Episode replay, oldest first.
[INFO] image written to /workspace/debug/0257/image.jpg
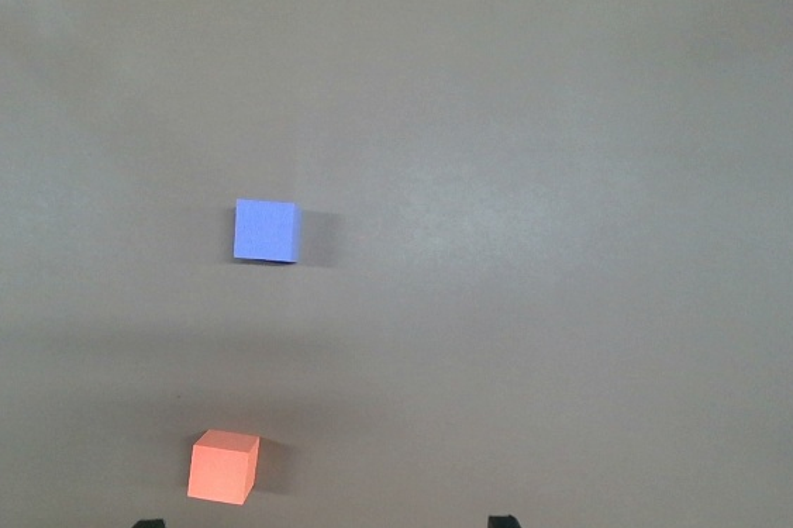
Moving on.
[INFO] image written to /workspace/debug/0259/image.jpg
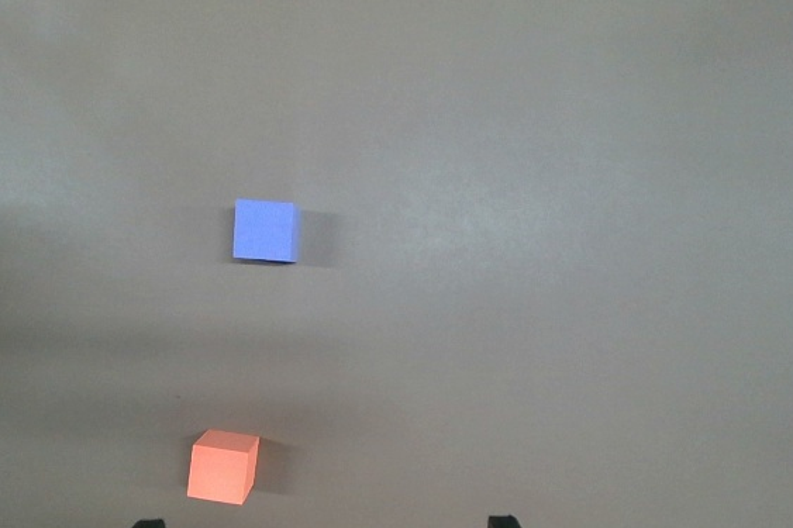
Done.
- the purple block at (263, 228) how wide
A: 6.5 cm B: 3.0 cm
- A
